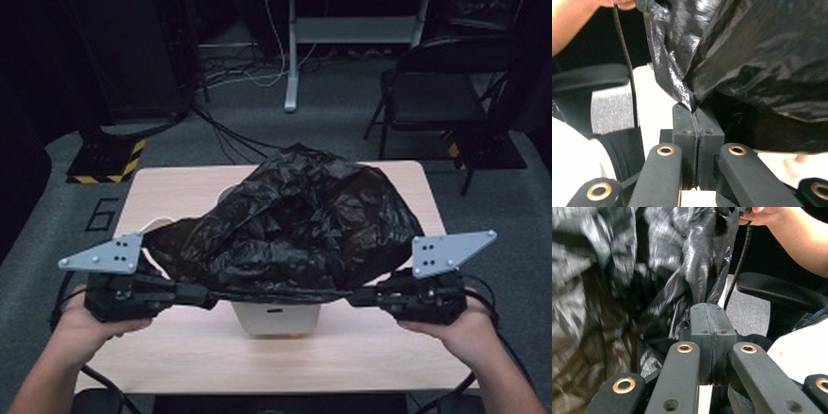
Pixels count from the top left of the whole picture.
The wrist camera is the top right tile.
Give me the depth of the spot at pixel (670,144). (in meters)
About 0.077 meters
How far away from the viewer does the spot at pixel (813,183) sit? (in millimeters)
About 64 millimeters
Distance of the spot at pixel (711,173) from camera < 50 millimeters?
No
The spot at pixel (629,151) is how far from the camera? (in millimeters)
About 489 millimeters
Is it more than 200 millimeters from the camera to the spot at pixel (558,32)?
Yes
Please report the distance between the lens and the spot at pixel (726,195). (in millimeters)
About 77 millimeters
